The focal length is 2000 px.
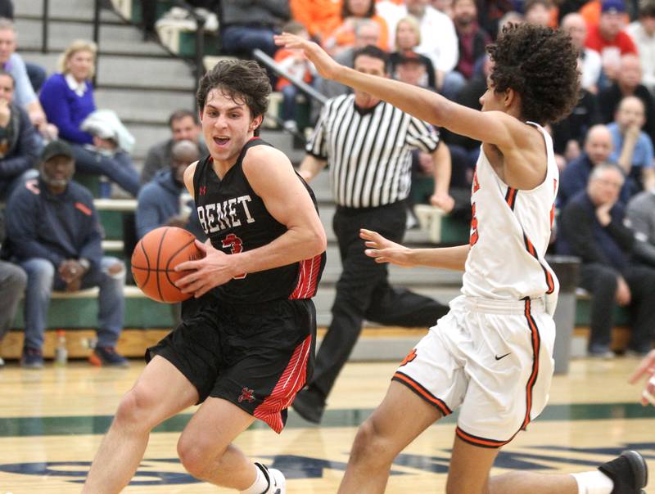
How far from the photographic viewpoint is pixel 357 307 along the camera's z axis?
11.3 meters

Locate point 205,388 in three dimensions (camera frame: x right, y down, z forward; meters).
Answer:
(-0.42, 0.49, 6.87)

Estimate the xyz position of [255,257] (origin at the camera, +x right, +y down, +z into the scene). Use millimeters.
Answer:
(-242, 34, 6666)

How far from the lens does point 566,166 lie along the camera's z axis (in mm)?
18213

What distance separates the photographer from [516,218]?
244 inches

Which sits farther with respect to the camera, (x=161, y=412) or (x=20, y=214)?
(x=20, y=214)

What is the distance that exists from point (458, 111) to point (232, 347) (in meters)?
1.51

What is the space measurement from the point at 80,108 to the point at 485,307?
10024 mm

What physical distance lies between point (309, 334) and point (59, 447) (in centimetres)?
278

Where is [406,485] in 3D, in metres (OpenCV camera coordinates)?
(0.34, 1.03, 8.62)

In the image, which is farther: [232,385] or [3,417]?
[3,417]

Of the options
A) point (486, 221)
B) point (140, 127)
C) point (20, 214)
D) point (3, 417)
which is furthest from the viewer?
point (140, 127)

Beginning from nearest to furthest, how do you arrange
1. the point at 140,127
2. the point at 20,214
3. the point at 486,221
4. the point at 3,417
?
the point at 486,221, the point at 3,417, the point at 20,214, the point at 140,127

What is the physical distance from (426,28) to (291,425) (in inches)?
344

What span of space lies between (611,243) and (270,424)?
10.7m

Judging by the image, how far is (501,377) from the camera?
246 inches

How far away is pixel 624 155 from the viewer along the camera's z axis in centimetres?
1887

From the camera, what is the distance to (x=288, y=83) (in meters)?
18.6

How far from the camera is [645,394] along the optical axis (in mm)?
5866

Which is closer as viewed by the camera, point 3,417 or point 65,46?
point 3,417

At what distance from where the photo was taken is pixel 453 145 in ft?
58.1

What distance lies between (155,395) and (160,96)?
12125mm

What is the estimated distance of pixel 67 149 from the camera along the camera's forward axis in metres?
13.9
